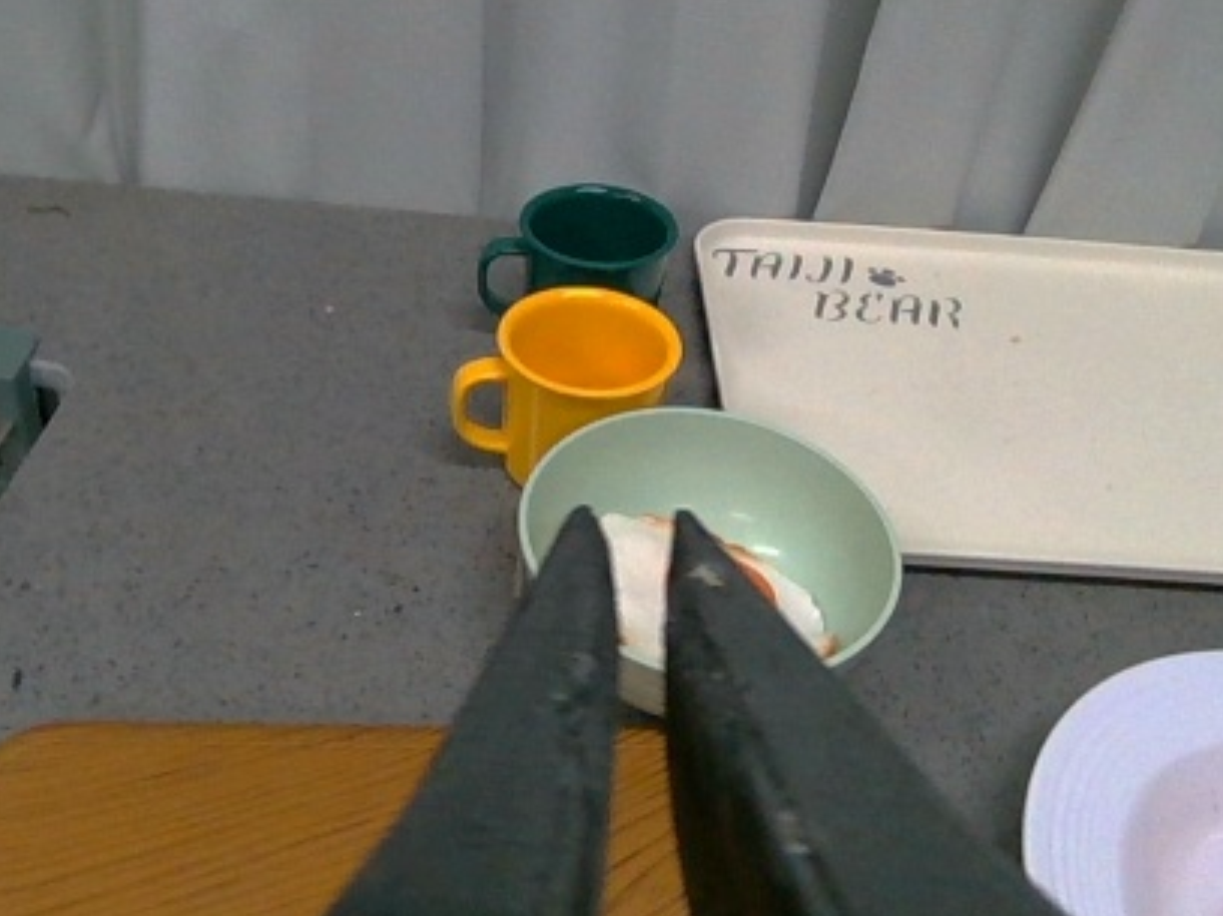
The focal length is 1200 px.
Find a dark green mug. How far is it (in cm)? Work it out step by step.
Pixel: (608, 235)
Opposite edges: (481, 253), (676, 238)
Size in the image = √((676 − 481)² + (253 − 238)²) = 196 px
Physical size ≈ 9.4 cm
Depth = focal length × physical size / size in the image = 1200 × 9.4 / 196 = 57.6 cm
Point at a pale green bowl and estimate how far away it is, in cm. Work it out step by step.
Pixel: (767, 491)
Opposite edges: (535, 471), (900, 573)
Size in the image = √((900 − 535)² + (573 − 471)²) = 379 px
Physical size ≈ 13.3 cm
Depth = focal length × physical size / size in the image = 1200 × 13.3 / 379 = 42.1 cm
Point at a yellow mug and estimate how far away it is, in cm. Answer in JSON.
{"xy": [581, 355], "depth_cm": 52.3}
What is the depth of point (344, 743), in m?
0.391
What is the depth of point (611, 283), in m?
0.547
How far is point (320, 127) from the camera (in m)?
0.699
